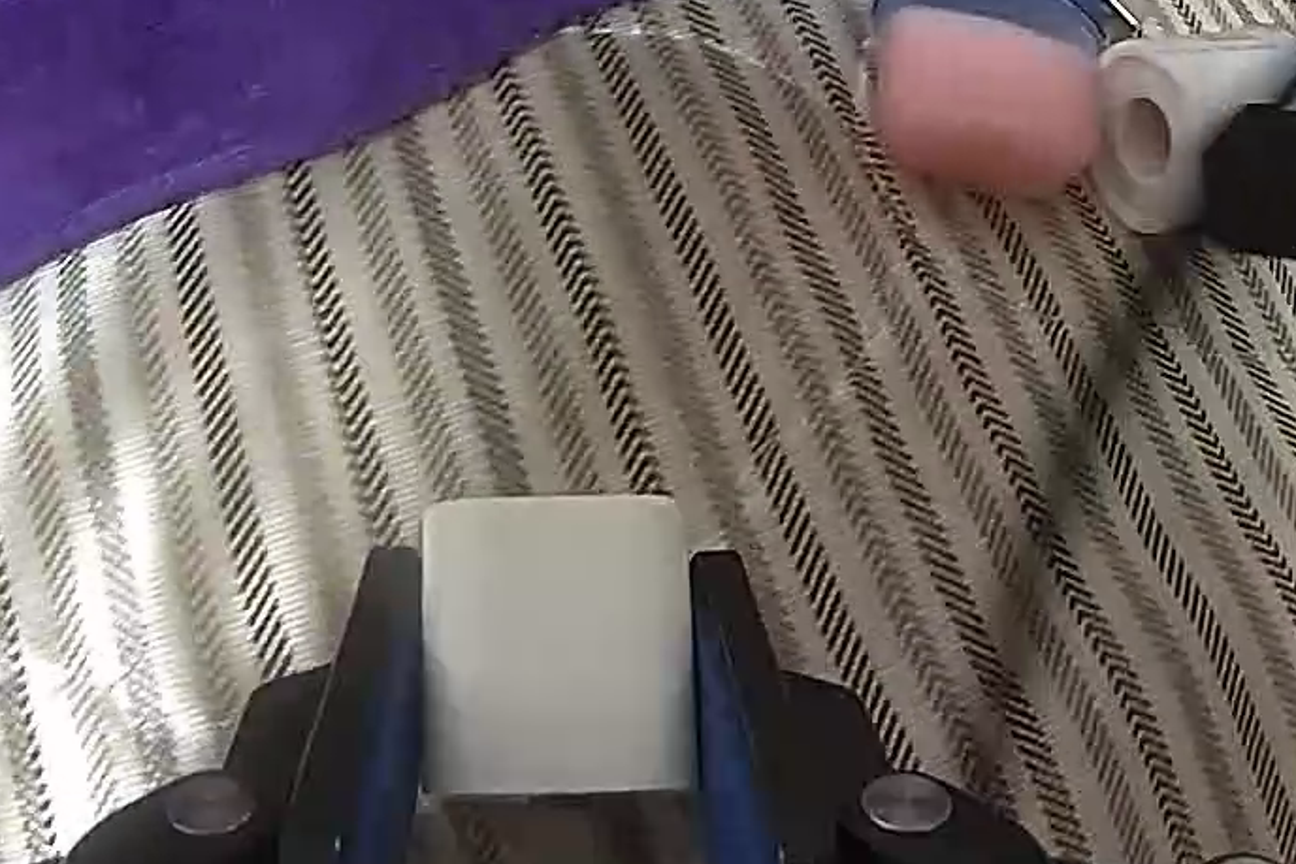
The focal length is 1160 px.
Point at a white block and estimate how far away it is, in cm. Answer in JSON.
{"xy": [549, 642], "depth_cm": 10.2}
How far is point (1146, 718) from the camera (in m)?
0.125
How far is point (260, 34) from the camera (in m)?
0.136
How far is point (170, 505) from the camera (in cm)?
12.9
